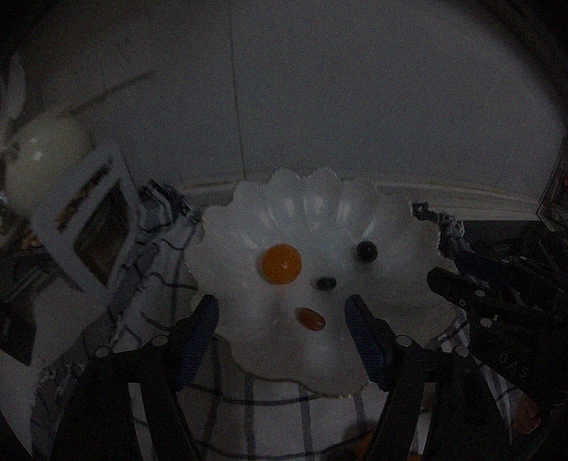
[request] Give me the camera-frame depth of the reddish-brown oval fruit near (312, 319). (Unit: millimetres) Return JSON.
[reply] {"value_mm": 202}
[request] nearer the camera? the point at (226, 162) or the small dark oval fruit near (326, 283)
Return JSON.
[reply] {"value": "small dark oval fruit near (326, 283)"}
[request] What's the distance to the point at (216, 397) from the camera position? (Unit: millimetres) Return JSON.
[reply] {"value_mm": 163}
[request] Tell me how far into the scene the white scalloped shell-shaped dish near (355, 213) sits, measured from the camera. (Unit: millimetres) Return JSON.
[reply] {"value_mm": 301}
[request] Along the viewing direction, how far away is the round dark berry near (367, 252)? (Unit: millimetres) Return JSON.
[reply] {"value_mm": 251}
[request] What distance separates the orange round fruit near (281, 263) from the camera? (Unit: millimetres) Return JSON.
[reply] {"value_mm": 227}
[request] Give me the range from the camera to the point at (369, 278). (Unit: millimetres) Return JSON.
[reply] {"value_mm": 248}
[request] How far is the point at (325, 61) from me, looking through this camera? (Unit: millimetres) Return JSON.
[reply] {"value_mm": 200}
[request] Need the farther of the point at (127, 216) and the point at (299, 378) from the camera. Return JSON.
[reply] {"value": "point at (127, 216)"}
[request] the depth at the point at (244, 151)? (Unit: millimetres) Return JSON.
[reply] {"value_mm": 294}
